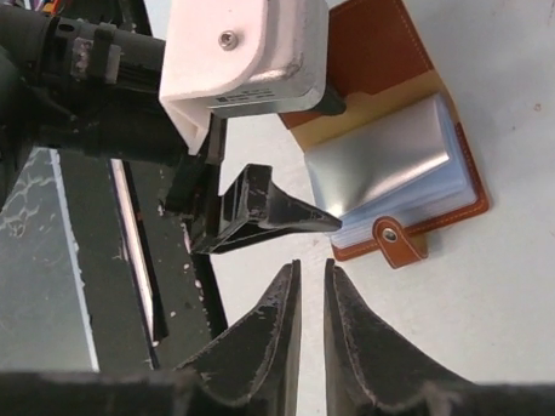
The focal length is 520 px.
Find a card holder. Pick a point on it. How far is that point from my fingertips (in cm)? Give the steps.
Where the fingertips would meet: pixel (311, 275), depth ≈ 14.9 cm
Card holder: pixel (396, 178), depth ≈ 30.4 cm
Forward = object depth − fingertip depth = 30.4 − 14.9 = 15.5 cm
Right of the fingertips ≈ 4.8 cm
Down from the fingertips ≈ -3.8 cm
Straight-line distance = √(forward² + right² + down²) = √(15.5² + 4.8² + (-3.8)²) = 16.7 cm
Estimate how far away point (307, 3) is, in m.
0.157
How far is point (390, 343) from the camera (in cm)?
8.9
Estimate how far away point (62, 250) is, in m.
0.466
